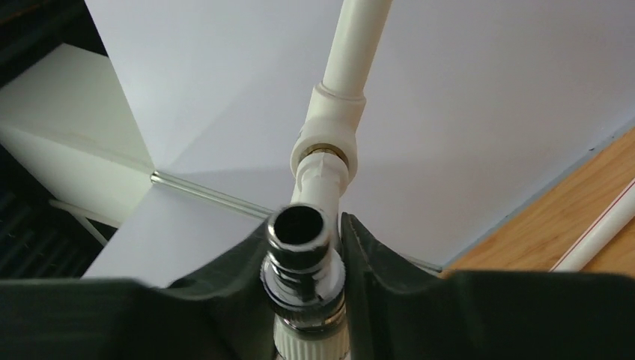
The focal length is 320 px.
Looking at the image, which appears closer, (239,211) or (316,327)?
(316,327)

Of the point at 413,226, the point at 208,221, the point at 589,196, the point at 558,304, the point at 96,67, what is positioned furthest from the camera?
the point at 96,67

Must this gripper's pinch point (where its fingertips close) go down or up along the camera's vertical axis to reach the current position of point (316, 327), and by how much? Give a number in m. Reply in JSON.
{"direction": "down", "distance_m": 0.027}

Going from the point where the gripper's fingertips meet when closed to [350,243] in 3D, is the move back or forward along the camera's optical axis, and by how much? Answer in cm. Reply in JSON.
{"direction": "back", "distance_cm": 4.8}

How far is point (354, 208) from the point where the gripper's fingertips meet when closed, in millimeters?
718

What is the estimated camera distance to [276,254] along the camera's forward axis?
8.5 cm

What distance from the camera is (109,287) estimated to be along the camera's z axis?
0.109 ft

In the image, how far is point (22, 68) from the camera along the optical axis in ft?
5.16

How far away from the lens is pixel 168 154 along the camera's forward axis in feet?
3.06

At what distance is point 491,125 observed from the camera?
542 mm

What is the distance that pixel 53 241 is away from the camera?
211.6 cm

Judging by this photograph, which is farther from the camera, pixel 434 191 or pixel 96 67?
pixel 96 67

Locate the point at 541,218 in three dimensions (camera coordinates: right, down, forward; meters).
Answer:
(0.400, 0.071, 0.560)

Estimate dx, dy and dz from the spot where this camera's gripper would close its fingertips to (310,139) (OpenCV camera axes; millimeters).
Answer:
(4, -37, 11)

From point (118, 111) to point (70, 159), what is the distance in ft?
0.99

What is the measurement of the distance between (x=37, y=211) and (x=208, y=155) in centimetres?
178.4

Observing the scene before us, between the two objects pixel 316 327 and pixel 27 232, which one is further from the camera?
pixel 27 232

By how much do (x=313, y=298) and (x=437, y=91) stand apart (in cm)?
51.1

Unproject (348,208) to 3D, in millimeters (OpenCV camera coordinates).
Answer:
(91, 80, 860)

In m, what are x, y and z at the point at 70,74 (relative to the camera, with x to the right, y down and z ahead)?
(-1.220, -0.516, 1.586)

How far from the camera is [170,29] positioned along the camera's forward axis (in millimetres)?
596

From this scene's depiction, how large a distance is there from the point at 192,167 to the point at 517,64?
82.5cm

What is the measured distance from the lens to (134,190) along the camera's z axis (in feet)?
4.85

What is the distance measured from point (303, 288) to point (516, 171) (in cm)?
63.7

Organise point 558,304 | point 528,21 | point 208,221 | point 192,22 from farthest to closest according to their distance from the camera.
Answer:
point 208,221
point 192,22
point 528,21
point 558,304

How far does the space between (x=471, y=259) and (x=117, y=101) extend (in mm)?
1614

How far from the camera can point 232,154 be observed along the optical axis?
833mm
